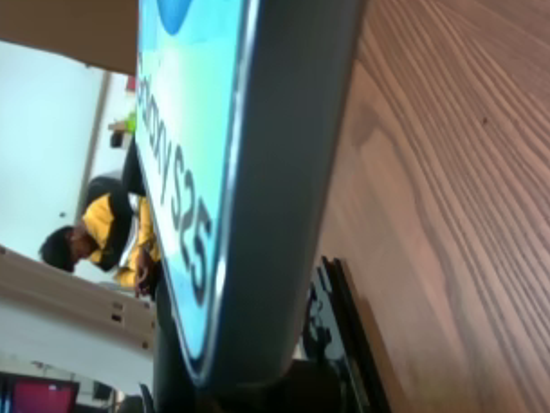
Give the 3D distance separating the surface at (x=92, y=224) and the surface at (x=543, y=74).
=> ~227.6 centimetres
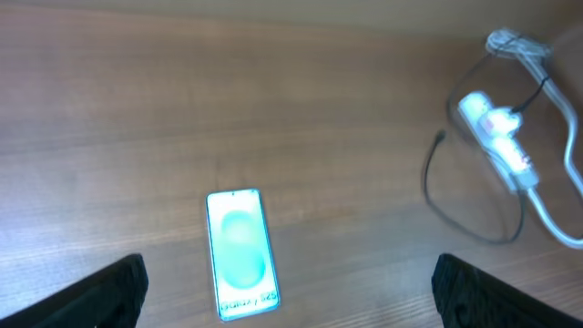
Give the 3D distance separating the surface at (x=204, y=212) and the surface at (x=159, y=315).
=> ~12.0 centimetres
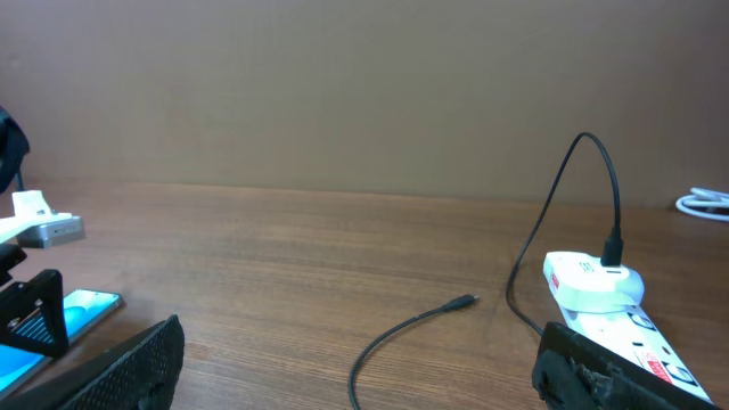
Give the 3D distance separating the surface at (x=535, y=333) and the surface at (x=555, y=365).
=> ~28.8 centimetres
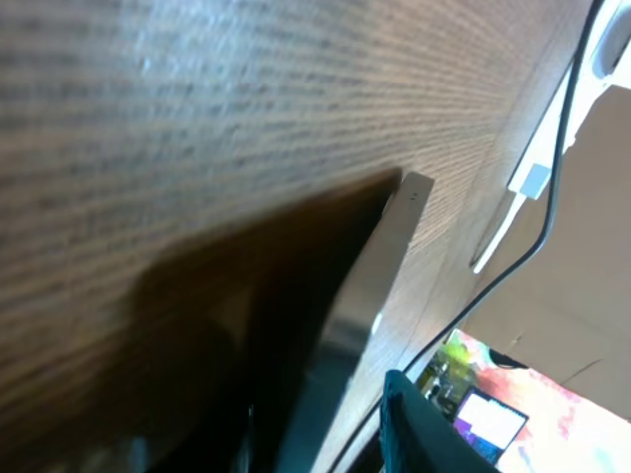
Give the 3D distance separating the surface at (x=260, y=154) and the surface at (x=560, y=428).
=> ~265.8 centimetres
